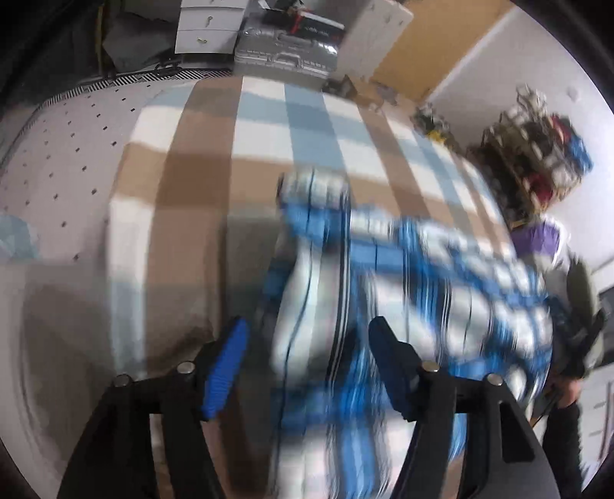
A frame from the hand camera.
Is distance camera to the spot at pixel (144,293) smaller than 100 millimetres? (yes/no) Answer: no
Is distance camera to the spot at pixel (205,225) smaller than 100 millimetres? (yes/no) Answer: no
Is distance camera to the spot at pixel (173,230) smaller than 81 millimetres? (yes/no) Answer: no
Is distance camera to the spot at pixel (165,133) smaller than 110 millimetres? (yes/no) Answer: no
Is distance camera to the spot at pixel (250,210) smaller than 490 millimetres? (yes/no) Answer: yes
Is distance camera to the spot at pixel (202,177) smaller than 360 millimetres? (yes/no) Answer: yes
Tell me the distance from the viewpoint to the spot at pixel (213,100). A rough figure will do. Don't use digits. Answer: two hundred twenty-six millimetres
